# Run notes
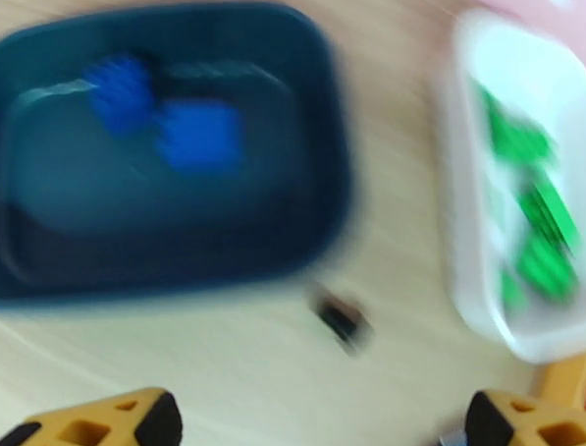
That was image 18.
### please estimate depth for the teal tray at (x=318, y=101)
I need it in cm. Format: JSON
{"value_cm": 24.1}

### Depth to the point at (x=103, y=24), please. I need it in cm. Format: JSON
{"value_cm": 20.0}

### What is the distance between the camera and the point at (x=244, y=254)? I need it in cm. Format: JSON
{"value_cm": 25.6}

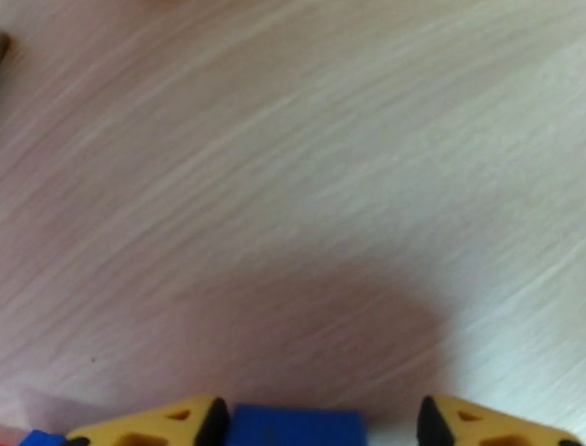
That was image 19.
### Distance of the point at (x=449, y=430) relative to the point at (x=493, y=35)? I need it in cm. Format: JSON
{"value_cm": 9.3}

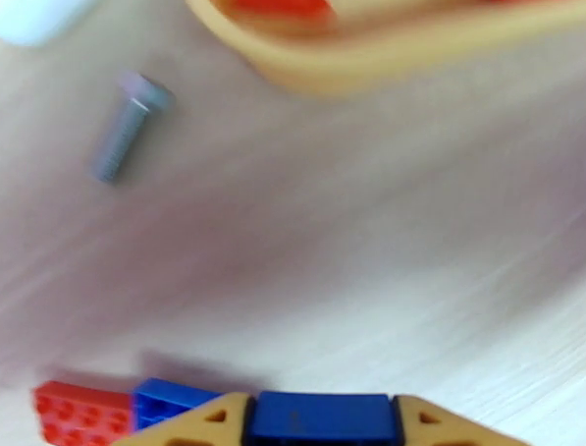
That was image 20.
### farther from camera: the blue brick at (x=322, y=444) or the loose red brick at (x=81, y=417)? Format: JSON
{"value": "loose red brick"}

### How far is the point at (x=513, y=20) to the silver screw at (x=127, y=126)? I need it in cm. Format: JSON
{"value_cm": 15.5}

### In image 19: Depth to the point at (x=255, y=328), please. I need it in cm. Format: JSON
{"value_cm": 9.8}

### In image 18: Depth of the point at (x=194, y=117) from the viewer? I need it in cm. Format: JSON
{"value_cm": 22.9}

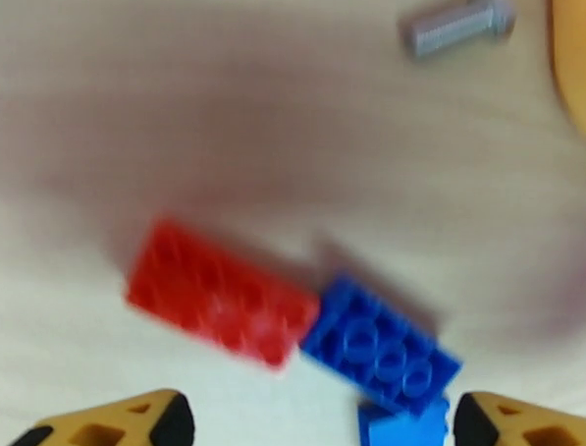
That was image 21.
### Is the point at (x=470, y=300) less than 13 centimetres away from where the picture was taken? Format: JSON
{"value": false}

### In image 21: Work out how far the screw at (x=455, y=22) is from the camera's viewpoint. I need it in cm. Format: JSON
{"value_cm": 14.1}

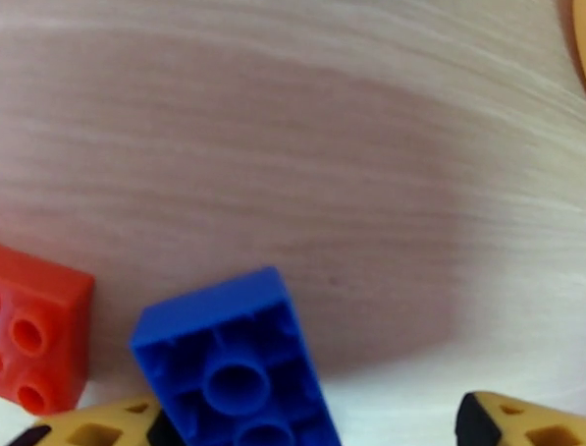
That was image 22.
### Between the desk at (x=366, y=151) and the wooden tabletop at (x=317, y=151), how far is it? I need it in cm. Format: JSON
{"value_cm": 1.2}

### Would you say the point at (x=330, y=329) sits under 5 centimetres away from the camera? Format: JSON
{"value": false}

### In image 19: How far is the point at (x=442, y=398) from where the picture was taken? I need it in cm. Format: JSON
{"value_cm": 8.5}

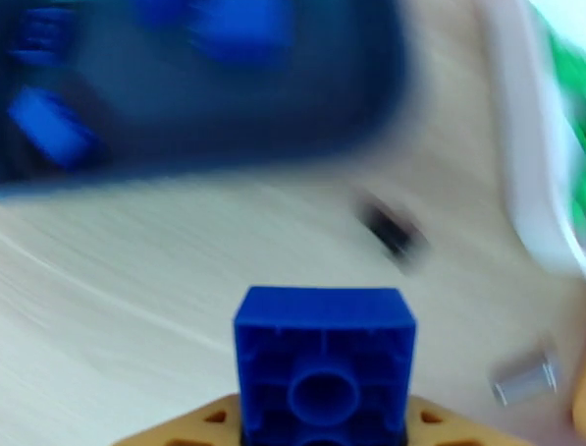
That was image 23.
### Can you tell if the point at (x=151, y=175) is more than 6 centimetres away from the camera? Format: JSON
{"value": true}

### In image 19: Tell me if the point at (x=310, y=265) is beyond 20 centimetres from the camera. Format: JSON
{"value": false}

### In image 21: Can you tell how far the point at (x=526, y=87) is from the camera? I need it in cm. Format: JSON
{"value_cm": 16.8}

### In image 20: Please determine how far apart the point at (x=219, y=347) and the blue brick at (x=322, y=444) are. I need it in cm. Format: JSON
{"value_cm": 11.2}

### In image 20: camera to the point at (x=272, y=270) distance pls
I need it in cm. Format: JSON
{"value_cm": 17.4}

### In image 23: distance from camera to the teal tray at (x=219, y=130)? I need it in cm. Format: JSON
{"value_cm": 22.3}

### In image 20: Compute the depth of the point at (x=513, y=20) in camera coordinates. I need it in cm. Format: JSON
{"value_cm": 10.5}

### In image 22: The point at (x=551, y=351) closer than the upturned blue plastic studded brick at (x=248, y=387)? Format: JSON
{"value": false}

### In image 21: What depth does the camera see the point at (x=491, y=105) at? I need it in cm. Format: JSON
{"value_cm": 16.5}

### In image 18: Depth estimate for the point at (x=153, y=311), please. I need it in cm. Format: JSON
{"value_cm": 24.3}

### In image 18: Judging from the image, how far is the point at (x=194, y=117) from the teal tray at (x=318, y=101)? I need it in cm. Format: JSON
{"value_cm": 7.5}

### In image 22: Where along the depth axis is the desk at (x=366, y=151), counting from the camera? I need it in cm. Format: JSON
{"value_cm": 9.4}

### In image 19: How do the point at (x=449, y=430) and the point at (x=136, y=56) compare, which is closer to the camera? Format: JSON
{"value": "point at (x=449, y=430)"}

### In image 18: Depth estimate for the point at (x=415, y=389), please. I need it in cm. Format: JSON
{"value_cm": 27.1}

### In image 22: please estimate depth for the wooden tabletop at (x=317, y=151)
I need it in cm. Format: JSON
{"value_cm": 9.2}

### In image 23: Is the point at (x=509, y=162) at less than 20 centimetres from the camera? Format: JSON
{"value": false}

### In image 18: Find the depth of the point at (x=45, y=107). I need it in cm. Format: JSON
{"value_cm": 23.9}

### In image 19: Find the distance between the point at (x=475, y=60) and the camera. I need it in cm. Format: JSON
{"value_cm": 8.8}

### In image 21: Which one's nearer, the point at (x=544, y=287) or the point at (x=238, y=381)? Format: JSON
{"value": "point at (x=238, y=381)"}

